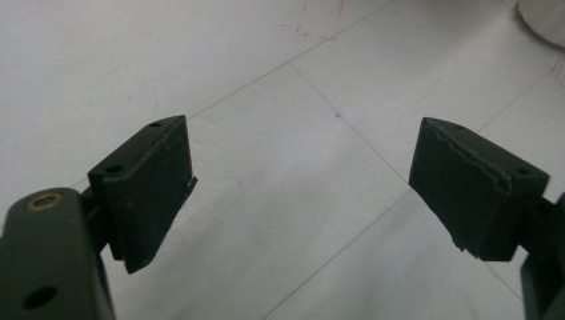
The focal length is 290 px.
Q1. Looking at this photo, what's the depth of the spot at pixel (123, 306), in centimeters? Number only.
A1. 10.9

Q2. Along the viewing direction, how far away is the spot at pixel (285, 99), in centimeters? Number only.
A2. 15.1

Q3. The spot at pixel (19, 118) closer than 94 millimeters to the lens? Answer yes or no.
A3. No.

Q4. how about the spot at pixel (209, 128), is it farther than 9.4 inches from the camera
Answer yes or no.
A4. No.

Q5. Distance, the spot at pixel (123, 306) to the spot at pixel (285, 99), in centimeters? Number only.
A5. 11.5

